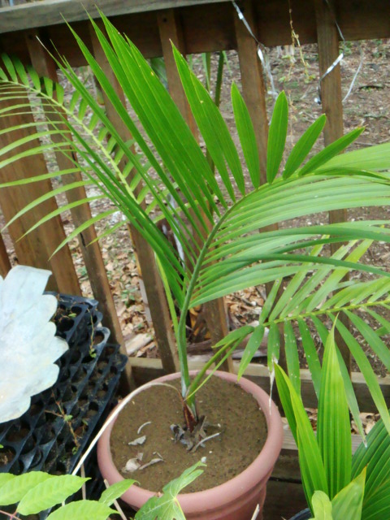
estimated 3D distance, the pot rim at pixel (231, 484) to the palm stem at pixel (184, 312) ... 0.33 meters
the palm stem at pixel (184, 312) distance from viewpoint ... 1.41 meters
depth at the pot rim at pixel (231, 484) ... 1.50 meters
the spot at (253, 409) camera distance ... 1.67 meters
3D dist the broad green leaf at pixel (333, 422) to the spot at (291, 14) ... 0.71 meters
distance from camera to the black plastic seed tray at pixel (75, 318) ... 1.77 meters
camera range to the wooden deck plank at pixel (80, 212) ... 1.80 meters
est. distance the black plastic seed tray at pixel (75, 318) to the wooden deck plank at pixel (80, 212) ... 0.22 meters
